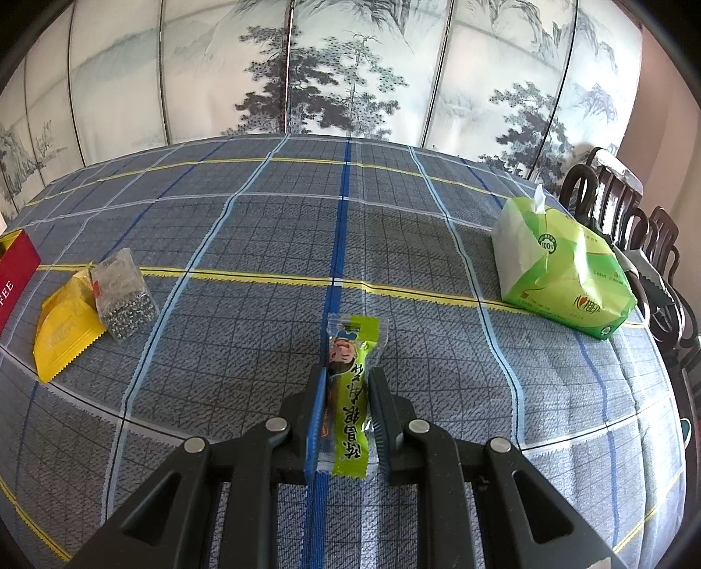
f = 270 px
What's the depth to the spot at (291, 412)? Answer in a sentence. The spot at (291, 412) sits 82 millimeters from the camera.
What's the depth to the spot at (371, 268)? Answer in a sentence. The spot at (371, 268) sits 182 millimeters from the camera.
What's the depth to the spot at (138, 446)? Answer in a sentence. The spot at (138, 446) sits 88 millimeters from the camera.
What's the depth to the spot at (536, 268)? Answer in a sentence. The spot at (536, 268) sits 147 millimeters from the camera.
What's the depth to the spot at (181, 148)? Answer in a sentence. The spot at (181, 148) sits 351 millimeters from the camera.
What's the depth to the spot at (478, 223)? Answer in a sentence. The spot at (478, 223) sits 249 millimeters from the camera.
